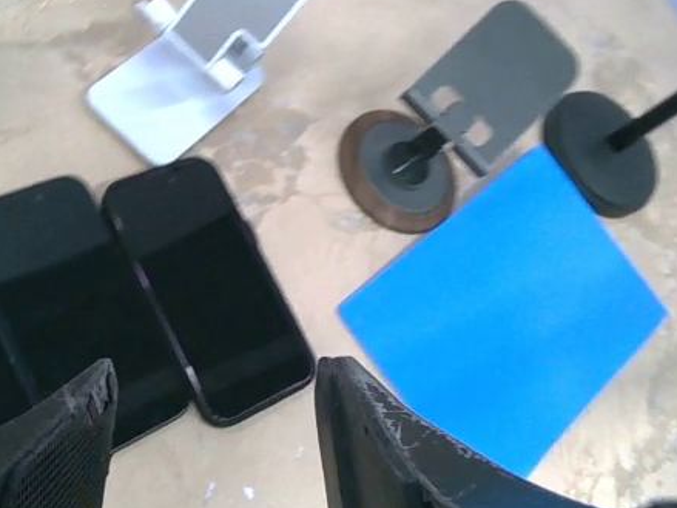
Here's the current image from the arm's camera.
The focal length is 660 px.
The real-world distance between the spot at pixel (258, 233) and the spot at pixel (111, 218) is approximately ninety-one millimetres.
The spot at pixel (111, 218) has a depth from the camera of three hundred fifty-seven millimetres.
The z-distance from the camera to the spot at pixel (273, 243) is four hundred eleven millimetres.
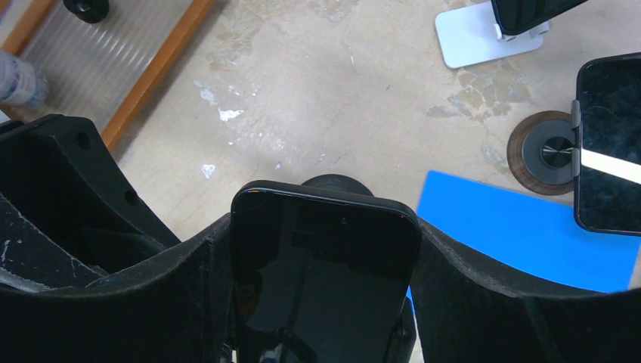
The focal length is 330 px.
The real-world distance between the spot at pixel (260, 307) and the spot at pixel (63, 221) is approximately ninety-nine millimetres.
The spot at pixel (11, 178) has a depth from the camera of one hundred twenty-five millimetres.
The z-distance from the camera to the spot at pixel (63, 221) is one hundred forty-eight millimetres.
